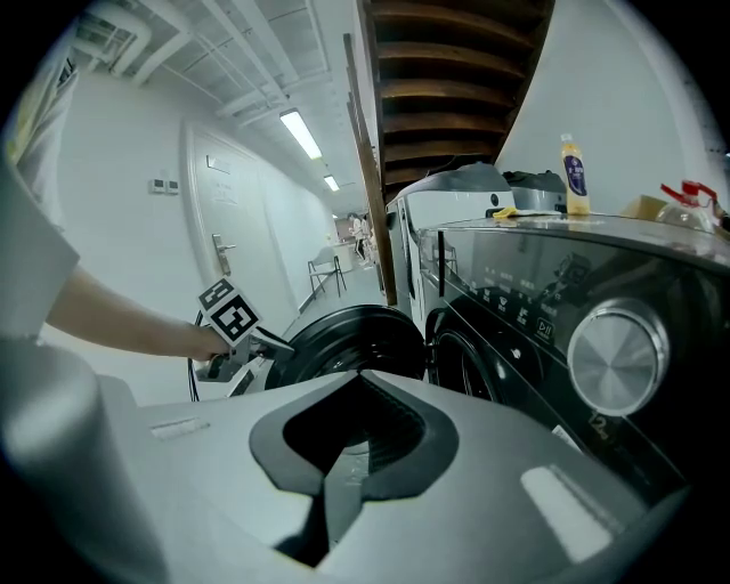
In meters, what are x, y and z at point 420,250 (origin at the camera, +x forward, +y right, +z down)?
(0.445, 0.152, -0.104)

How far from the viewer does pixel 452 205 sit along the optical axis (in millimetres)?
577

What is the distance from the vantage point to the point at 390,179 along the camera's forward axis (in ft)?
4.696

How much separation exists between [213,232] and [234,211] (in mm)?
360

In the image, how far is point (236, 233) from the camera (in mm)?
1314

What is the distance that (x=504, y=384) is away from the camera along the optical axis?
14.7cm

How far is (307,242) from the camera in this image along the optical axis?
2829 millimetres

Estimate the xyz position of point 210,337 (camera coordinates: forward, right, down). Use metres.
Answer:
(0.195, -0.219, 0.069)

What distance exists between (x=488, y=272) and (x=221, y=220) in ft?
5.675

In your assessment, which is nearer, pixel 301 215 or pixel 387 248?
pixel 387 248

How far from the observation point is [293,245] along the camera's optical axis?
2.363 m

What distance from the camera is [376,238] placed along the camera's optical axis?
1671 mm

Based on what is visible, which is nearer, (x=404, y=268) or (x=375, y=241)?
(x=404, y=268)

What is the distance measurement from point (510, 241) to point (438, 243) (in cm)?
16.7

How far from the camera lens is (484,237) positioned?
6.56 inches

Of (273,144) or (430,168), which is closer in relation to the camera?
(430,168)

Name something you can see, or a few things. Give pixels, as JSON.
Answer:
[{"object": "door", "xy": [354, 337]}]

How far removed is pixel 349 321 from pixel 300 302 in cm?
211.8
